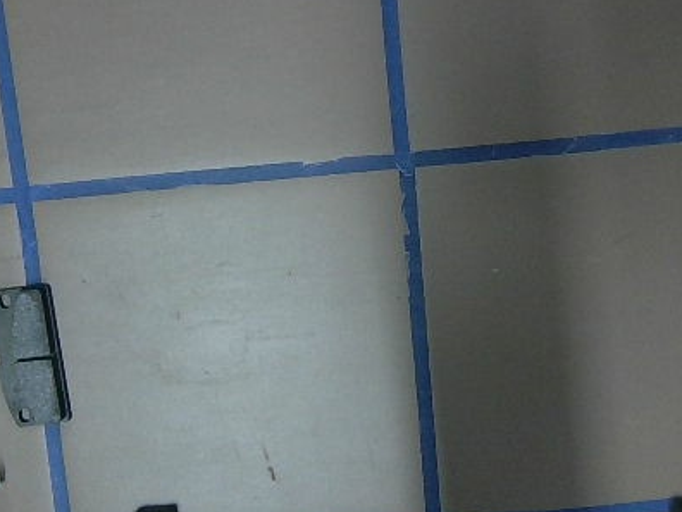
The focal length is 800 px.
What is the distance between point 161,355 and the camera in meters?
0.516

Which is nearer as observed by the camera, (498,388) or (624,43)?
(624,43)

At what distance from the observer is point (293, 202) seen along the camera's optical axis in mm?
499

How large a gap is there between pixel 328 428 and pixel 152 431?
0.114 m

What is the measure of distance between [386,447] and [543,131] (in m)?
0.225

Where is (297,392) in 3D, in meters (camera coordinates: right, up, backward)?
(-0.028, -0.087, -0.517)

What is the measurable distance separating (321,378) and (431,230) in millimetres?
119

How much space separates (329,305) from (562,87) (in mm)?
199

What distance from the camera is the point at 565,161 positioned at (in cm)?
49.2

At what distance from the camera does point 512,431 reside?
1.699 feet

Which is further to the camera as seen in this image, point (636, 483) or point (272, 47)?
point (636, 483)

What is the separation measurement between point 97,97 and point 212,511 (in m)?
0.275

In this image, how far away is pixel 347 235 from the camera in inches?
19.75

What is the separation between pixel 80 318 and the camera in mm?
513

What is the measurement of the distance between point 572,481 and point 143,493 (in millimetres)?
280

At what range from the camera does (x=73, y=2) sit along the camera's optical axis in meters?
0.484

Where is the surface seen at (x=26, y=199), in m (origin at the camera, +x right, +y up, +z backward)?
(-0.197, 0.036, -0.503)

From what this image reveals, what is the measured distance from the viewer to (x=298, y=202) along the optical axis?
49.9cm

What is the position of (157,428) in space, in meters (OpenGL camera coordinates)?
(-0.118, -0.111, -0.523)

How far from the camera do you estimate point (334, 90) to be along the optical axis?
1.603 ft
